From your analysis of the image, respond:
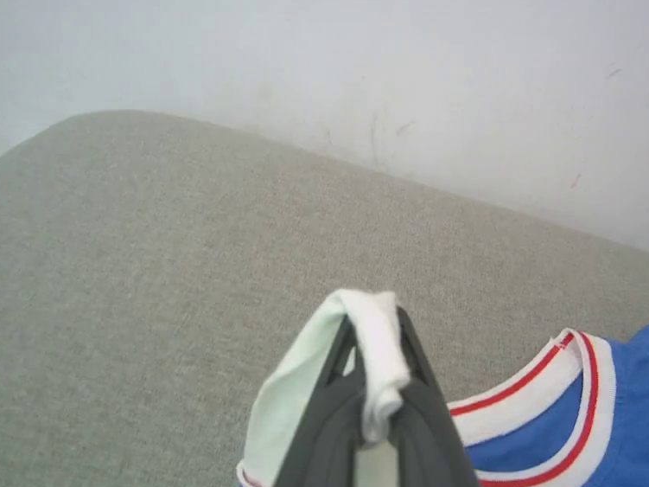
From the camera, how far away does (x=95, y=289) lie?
0.279 m

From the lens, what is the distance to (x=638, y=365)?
242 mm

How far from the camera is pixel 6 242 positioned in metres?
0.308

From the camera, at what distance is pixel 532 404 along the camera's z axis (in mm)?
233

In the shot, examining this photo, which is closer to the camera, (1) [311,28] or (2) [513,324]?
(2) [513,324]

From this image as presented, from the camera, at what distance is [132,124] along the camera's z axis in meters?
0.445

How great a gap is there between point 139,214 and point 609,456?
1.125ft

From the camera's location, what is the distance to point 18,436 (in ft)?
0.702

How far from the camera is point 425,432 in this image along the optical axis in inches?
2.53

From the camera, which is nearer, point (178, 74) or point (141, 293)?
point (141, 293)

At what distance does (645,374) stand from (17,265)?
0.398m

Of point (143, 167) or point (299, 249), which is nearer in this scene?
point (299, 249)

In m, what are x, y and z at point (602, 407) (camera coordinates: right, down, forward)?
(0.162, 0.097, 0.226)

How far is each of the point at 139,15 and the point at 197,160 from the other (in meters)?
0.264

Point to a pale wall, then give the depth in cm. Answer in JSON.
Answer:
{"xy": [446, 60], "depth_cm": 46.1}

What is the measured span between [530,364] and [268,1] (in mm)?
453

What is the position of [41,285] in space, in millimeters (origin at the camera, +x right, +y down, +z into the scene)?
(-168, 26, 280)

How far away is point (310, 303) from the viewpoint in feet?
0.918
